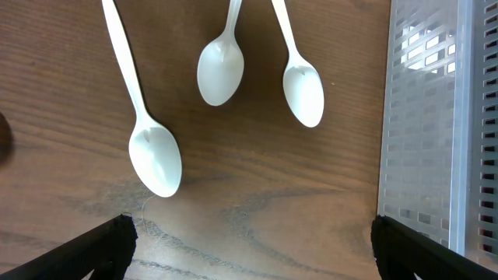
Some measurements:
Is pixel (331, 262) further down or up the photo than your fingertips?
Down
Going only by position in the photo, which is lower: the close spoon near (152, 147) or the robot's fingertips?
The robot's fingertips
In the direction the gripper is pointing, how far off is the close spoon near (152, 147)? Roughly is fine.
Approximately 105mm
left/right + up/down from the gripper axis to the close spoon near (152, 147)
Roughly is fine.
Left by 77mm; down by 20mm
